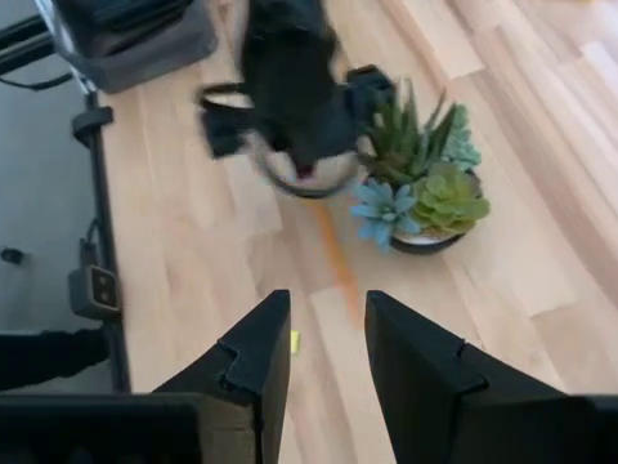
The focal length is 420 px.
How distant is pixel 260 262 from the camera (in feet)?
1.436

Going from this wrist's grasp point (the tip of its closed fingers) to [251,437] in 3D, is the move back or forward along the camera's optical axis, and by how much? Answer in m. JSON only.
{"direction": "back", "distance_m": 0.055}

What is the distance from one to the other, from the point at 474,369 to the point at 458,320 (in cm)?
34.1

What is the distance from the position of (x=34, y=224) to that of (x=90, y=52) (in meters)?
1.223

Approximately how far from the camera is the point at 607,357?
35.4 centimetres

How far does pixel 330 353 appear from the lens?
391 millimetres

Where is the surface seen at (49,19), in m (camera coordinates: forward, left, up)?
(0.535, 0.342, 0.279)

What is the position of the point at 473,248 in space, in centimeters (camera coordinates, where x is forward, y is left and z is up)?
(40.7, -15.7, -1.6)

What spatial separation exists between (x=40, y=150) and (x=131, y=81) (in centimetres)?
139.5

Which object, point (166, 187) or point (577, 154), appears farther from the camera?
point (166, 187)

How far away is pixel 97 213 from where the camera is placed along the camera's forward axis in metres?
0.498

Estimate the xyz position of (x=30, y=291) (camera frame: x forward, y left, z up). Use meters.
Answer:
(1.414, 0.976, -0.210)

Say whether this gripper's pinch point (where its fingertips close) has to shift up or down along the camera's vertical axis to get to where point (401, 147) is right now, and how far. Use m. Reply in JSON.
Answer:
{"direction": "up", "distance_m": 0.089}

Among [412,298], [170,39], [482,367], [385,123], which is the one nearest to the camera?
[482,367]

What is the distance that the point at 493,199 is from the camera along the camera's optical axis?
1.387 feet

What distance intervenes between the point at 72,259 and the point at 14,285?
23.4 cm

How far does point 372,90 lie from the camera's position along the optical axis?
0.368m

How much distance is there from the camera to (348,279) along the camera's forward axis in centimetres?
41.5

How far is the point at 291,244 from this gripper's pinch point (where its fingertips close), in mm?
332

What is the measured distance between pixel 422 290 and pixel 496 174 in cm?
14.4

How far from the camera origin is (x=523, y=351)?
36.6 centimetres

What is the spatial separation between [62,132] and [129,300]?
1.556 meters

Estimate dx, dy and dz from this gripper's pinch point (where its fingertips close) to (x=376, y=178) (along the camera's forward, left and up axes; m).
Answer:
(0.242, -0.050, 0.064)

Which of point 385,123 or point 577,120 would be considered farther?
point 577,120

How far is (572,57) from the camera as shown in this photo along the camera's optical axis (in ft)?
1.539

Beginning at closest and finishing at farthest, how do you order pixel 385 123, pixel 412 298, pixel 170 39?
pixel 385 123 → pixel 412 298 → pixel 170 39

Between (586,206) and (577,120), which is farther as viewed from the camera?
(577,120)
